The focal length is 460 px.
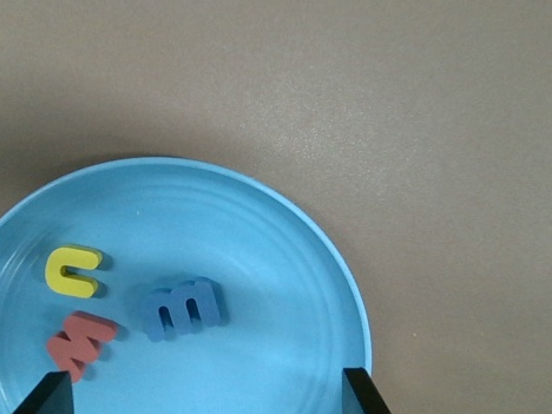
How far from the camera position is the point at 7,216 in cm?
18.5

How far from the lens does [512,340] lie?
250 mm

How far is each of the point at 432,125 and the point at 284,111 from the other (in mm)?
72

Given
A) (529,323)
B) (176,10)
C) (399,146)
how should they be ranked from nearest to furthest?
(176,10) → (399,146) → (529,323)

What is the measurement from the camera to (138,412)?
225 millimetres

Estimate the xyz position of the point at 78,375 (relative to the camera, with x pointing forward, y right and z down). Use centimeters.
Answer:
(21.4, -9.6, 8.2)

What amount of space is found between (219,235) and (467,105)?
0.444 feet

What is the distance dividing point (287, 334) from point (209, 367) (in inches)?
1.68

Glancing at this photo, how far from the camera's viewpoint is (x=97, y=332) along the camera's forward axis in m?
0.213

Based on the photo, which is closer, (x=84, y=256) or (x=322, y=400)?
(x=84, y=256)

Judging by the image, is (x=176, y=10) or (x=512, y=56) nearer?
(x=176, y=10)

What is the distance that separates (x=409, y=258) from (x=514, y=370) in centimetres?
8.7

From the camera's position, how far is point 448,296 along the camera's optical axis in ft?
0.793

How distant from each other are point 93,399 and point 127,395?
0.056 ft

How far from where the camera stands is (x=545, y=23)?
0.748ft

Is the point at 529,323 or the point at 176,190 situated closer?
the point at 176,190

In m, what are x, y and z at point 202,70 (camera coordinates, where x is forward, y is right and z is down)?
(0.211, -0.035, -0.064)

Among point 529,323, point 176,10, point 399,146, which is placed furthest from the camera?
point 529,323

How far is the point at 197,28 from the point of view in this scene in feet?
0.682

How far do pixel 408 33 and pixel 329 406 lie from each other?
18.4 centimetres

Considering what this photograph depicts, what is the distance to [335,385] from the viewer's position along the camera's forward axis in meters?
0.226

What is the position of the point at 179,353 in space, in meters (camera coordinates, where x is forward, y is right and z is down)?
(0.224, -0.048, 0.073)

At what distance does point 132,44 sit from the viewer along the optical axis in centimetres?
20.5
